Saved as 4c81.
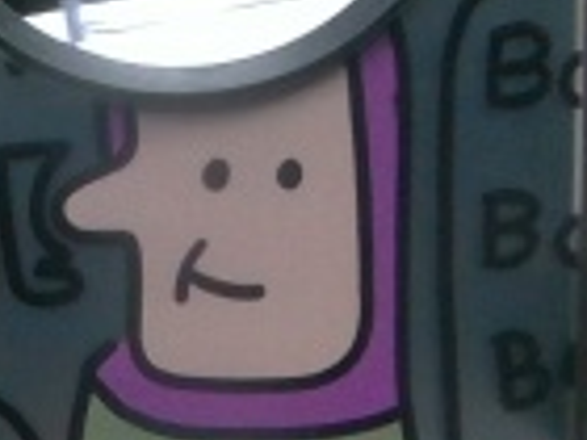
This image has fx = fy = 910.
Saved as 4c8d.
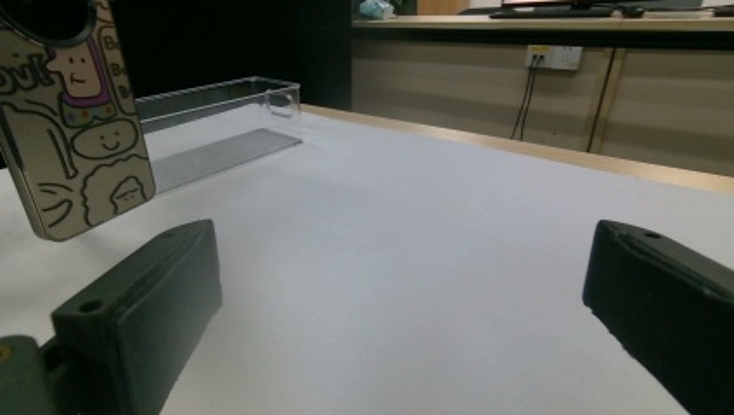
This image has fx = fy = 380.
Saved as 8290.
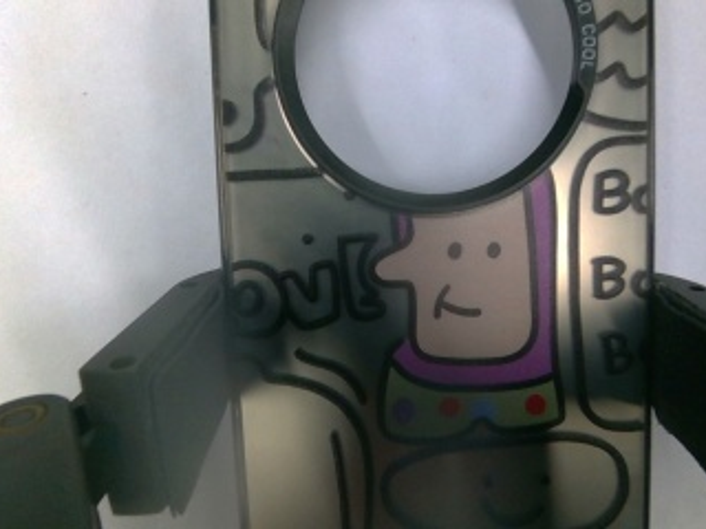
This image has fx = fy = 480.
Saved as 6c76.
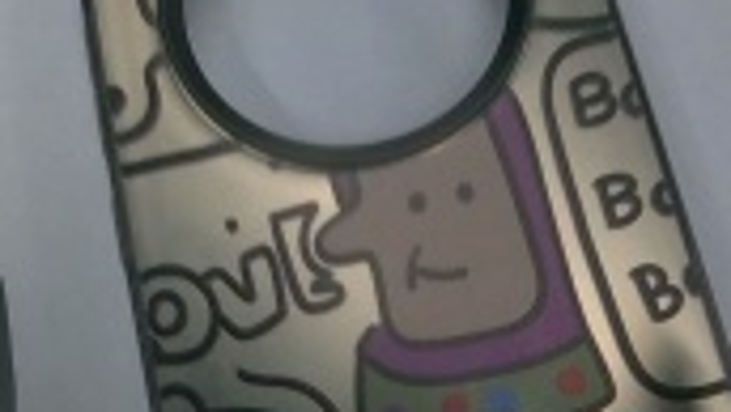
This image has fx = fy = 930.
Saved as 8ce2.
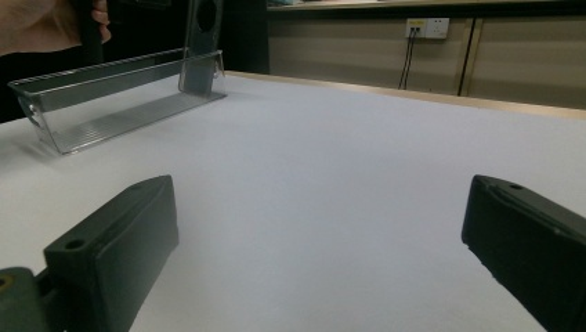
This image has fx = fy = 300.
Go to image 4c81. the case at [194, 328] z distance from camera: 7.5 centimetres.
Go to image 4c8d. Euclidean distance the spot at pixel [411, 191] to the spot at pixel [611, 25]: 94.7 centimetres.
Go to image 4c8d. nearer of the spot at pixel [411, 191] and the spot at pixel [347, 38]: The spot at pixel [411, 191].
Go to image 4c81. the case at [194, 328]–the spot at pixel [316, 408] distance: 1.2 centimetres.
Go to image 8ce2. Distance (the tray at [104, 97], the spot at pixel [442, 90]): 147.8 centimetres.
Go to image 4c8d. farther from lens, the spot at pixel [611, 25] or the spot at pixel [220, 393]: The spot at pixel [611, 25].
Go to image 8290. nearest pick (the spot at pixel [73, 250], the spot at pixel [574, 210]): The spot at pixel [574, 210].
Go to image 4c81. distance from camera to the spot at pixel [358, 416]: 7.9 centimetres.
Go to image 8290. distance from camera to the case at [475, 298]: 7.4 centimetres.
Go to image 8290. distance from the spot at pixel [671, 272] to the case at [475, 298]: 4.8 centimetres.
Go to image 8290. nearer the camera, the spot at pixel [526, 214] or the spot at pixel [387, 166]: The spot at pixel [526, 214].
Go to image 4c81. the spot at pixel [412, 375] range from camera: 7.9 centimetres.
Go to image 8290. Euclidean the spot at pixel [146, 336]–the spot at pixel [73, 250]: 5.0 centimetres.
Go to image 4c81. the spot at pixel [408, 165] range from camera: 7.7 centimetres.
